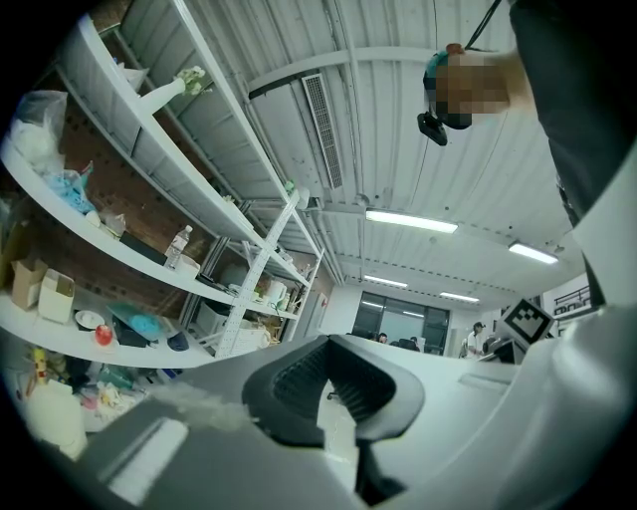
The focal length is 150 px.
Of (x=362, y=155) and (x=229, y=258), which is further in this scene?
(x=362, y=155)

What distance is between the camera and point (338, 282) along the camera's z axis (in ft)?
17.27

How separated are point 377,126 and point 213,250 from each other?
6.578 feet

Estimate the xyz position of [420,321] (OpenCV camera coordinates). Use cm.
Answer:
(342.5, 218.8, 456.6)

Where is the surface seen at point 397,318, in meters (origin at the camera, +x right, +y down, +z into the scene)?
(2.610, 2.077, 4.801)

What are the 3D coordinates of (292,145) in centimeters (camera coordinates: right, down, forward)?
(-33.5, -121.5, 136.8)

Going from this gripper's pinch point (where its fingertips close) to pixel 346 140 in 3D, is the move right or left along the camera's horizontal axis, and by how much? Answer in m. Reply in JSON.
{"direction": "right", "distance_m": 0.259}

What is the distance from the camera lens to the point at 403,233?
255.0 cm

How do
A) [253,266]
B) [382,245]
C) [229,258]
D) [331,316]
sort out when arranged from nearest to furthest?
[253,266] < [229,258] < [382,245] < [331,316]

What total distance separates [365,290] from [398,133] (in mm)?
4906

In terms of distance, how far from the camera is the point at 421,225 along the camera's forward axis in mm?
1680

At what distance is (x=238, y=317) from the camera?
34.38 inches

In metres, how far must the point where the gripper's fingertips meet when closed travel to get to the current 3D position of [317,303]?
2.55

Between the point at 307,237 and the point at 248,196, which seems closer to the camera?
the point at 248,196

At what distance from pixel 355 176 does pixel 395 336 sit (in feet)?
16.45

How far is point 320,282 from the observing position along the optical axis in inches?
170.09

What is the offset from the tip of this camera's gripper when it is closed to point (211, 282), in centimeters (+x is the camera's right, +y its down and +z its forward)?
(-69.2, 8.7, 68.0)

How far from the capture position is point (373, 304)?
516.6cm

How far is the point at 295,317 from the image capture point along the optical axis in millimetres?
1660

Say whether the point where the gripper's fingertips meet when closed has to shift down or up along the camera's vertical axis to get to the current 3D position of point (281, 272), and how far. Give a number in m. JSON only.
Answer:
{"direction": "down", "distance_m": 0.103}

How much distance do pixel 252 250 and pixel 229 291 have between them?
379 millimetres

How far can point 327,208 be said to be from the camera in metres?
2.41

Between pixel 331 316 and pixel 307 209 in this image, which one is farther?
pixel 331 316

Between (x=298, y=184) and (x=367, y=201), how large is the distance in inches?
36.99

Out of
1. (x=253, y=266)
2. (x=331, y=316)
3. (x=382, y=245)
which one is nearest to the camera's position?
(x=253, y=266)

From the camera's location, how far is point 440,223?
1.53 metres

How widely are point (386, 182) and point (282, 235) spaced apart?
153.0cm
